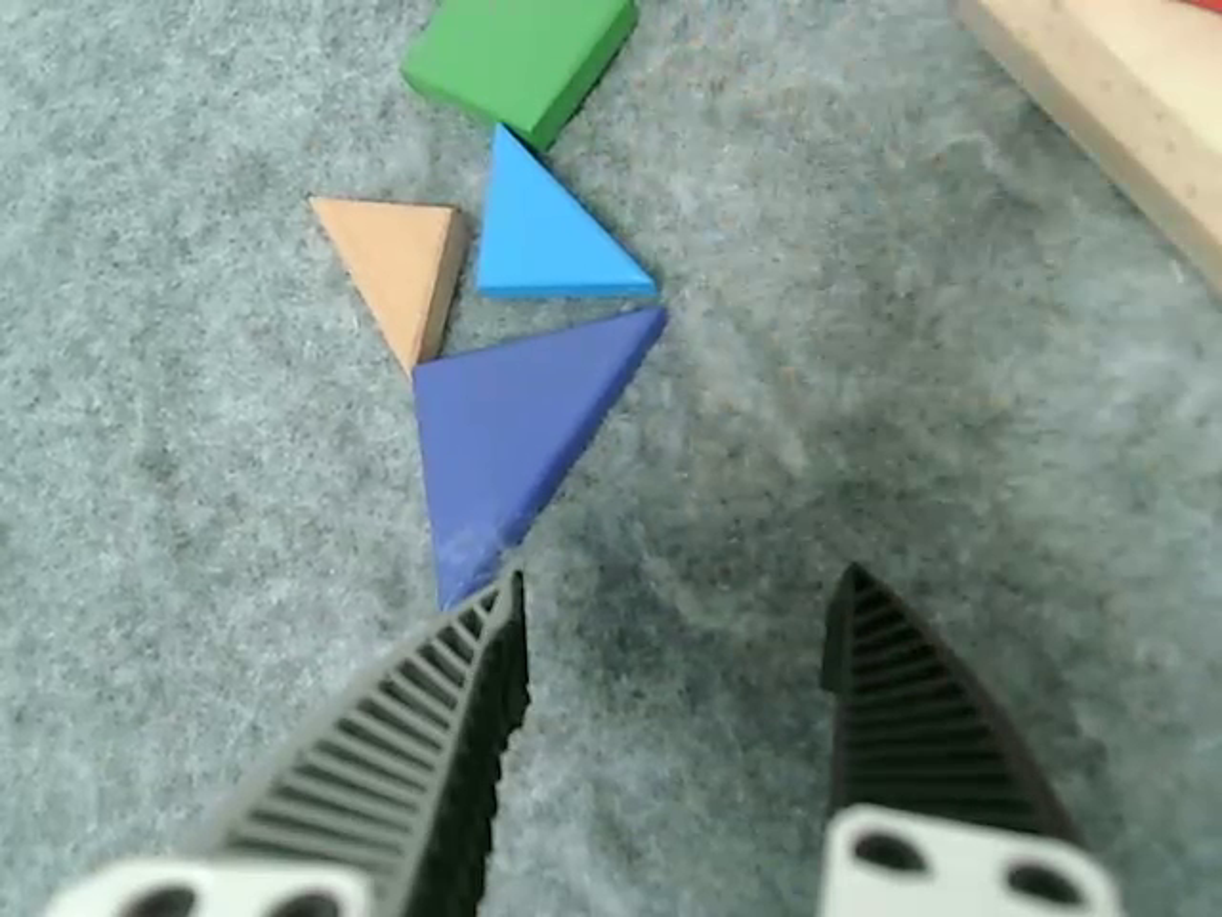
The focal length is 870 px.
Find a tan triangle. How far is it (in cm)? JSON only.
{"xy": [398, 268], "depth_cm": 15.0}
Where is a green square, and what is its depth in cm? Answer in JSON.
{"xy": [518, 56], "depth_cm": 15.4}
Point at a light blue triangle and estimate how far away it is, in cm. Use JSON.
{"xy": [545, 234], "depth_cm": 14.5}
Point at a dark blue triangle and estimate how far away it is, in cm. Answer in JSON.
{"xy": [510, 425], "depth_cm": 13.6}
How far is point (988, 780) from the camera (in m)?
0.08
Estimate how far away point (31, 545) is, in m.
0.16
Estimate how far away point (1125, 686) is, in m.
0.12
